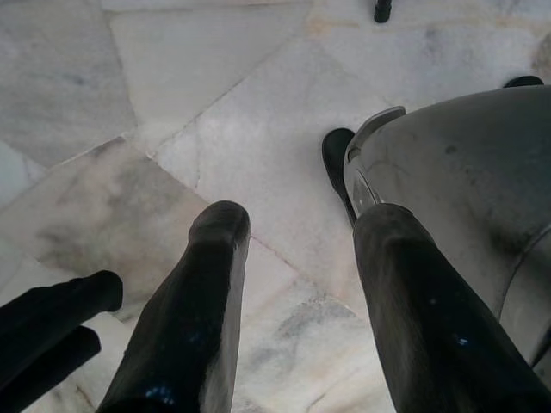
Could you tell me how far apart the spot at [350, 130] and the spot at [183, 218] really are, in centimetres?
32.8 centimetres
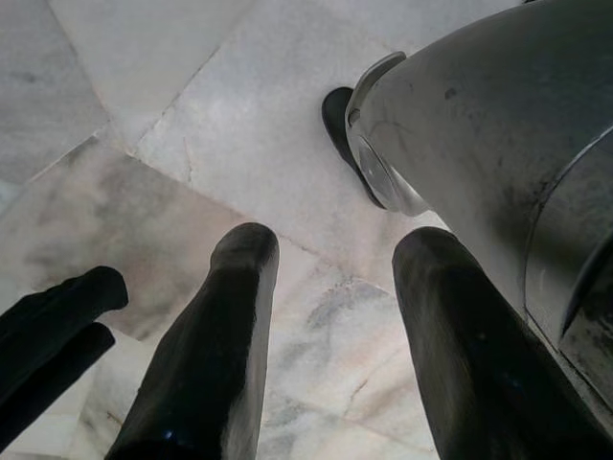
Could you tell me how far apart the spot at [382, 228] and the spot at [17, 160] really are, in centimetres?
57.8 centimetres
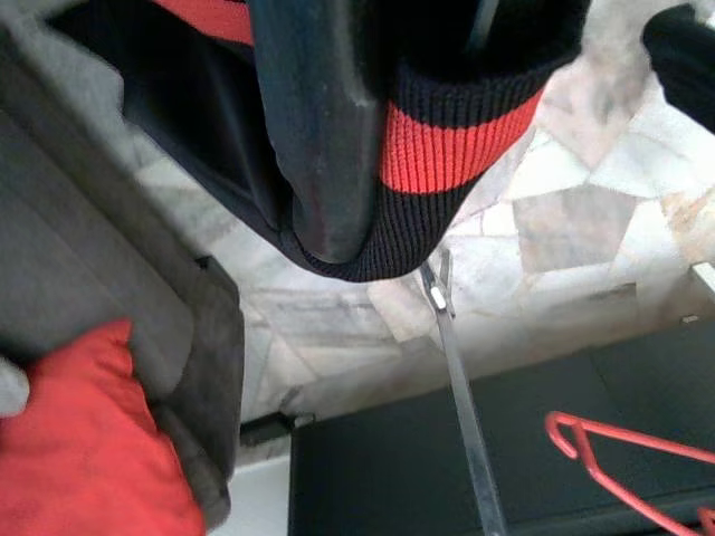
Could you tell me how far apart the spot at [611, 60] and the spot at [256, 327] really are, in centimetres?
98.0 centimetres
